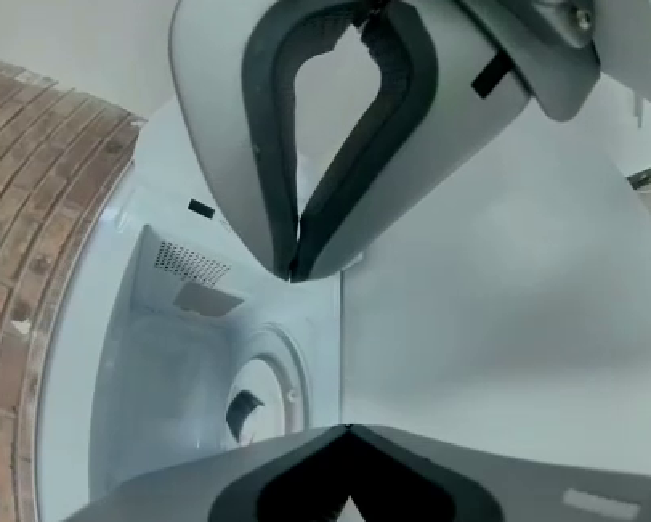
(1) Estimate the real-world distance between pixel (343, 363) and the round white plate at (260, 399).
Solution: Roughly 9.6 cm
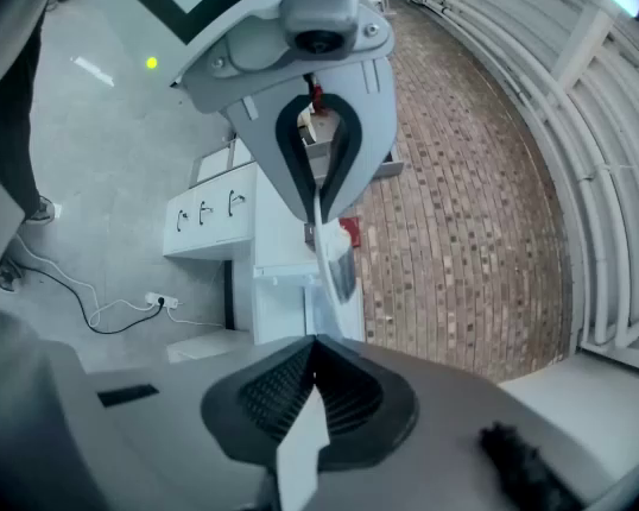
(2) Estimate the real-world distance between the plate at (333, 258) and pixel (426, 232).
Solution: Roughly 97.9 cm
